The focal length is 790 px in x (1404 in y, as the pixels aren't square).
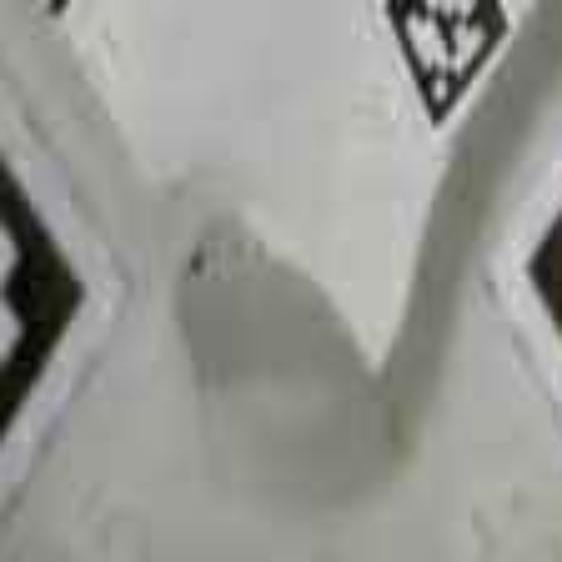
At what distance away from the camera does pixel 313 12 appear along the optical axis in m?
0.142

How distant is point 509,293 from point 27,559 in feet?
0.119

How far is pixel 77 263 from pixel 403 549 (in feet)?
0.088

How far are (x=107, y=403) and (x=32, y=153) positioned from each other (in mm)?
11

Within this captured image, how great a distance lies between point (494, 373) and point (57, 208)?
3.1 cm

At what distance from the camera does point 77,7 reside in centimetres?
13.4

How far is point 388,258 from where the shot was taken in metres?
0.149

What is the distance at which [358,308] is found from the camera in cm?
14.9

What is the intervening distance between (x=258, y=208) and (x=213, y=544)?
86 millimetres

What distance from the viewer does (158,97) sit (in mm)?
138

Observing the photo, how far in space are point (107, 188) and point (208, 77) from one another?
0.285 feet

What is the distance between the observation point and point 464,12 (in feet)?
0.477

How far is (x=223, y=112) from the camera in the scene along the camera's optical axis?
0.141 m

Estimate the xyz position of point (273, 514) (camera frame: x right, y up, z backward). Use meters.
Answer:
(-0.001, -0.010, -0.059)

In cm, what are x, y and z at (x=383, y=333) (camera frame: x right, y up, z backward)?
(1.9, -0.6, -15.0)

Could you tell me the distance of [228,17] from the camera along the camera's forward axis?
0.142 metres

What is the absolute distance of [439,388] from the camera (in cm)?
5.7

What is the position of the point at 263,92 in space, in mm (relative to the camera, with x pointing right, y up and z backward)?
(-3, 19, -141)
